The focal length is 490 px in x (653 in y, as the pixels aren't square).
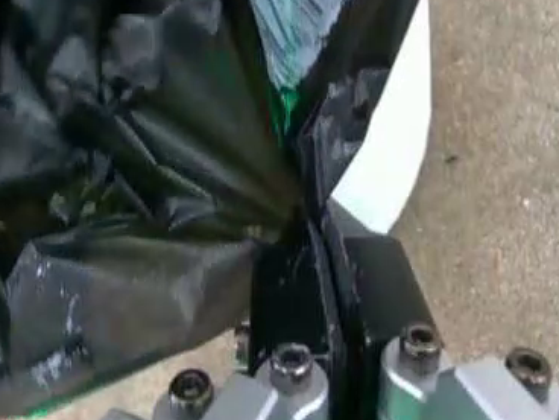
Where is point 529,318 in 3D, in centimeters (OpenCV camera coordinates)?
(14.9, 4.9, 29.7)

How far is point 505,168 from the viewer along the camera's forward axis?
12.75 inches

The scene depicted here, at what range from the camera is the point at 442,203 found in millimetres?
334

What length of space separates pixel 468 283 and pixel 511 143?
0.247 feet

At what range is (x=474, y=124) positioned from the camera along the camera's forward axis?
339mm

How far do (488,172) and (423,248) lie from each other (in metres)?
0.06

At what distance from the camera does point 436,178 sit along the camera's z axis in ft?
1.11

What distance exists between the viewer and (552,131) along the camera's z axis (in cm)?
31.9

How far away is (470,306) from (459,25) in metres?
0.15

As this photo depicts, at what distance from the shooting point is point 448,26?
363 mm

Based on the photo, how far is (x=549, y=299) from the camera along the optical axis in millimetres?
295

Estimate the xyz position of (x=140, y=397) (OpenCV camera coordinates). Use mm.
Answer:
(-109, 110, 379)

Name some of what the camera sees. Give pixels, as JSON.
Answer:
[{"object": "bag", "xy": [53, 114]}, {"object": "bin wall", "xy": [395, 146]}]

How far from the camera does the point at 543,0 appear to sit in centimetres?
34.2

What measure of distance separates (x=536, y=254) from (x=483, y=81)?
97 mm
